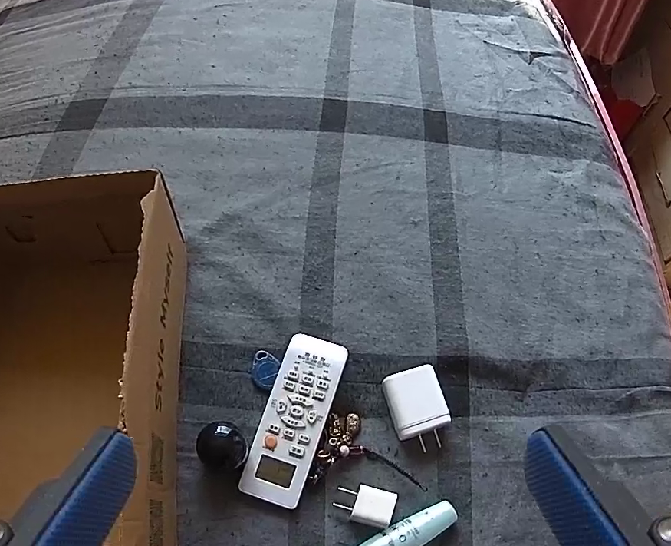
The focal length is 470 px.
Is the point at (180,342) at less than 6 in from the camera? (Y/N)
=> N.
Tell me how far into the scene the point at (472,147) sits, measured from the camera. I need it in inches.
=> 20.1 in.
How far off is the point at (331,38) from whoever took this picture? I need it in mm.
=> 586 mm.
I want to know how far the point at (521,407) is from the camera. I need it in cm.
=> 37.4 cm.
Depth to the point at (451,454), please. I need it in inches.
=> 13.9 in.
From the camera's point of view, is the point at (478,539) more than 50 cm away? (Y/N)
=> N.
